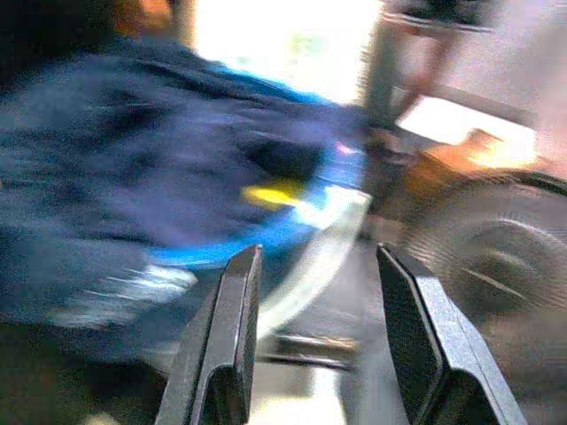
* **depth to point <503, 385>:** 6.5 cm
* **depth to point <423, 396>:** 7.5 cm
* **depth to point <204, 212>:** 29.3 cm
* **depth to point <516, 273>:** 50.3 cm
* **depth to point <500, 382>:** 6.5 cm
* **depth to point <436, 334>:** 7.4 cm
